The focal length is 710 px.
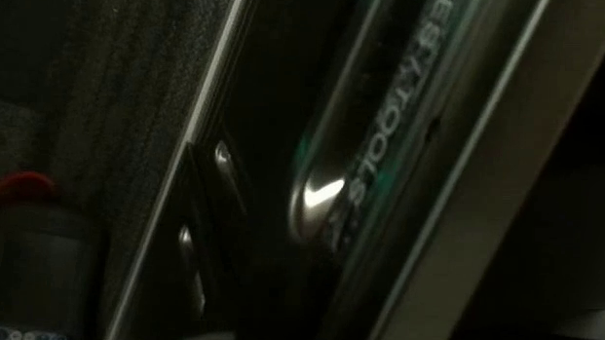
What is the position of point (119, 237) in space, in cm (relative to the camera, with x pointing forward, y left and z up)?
(111.6, 28.0, -10.4)

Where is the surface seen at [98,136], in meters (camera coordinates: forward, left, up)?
(1.045, 0.289, 0.047)

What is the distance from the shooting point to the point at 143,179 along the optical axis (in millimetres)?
1089

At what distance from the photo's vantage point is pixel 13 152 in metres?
1.021

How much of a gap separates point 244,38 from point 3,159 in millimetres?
464

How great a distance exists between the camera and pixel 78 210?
1.071m

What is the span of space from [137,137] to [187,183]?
300mm

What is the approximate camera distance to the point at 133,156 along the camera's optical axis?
3.516 ft

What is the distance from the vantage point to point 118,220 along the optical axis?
1103 mm

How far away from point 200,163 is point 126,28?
31.8 cm

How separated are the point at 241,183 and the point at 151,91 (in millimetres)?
471

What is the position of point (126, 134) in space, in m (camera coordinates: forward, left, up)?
(1.056, 0.253, 0.050)

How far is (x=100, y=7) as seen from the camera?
974 mm

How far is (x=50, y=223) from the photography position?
1.024 m

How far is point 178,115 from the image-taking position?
1.063 meters

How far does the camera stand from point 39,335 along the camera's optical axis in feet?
3.365
